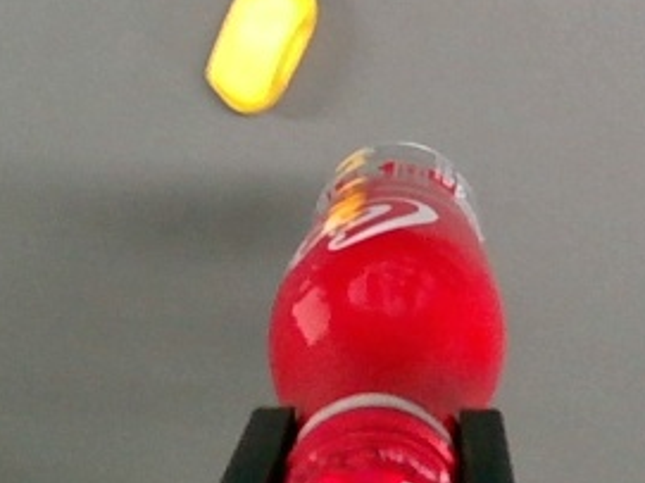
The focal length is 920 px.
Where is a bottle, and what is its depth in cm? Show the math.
Position in the image: (389, 334)
Edge pixels: (277, 389), (493, 389)
Size in pixels = 493 - 277 = 216 px
Physical size ~ 4.0 cm
Distance = focal length * physical size / size in pixels = 920 * 4.0 / 216 = 17.0 cm
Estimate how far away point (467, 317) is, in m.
0.174
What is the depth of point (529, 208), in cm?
55.6
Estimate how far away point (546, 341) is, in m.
0.575
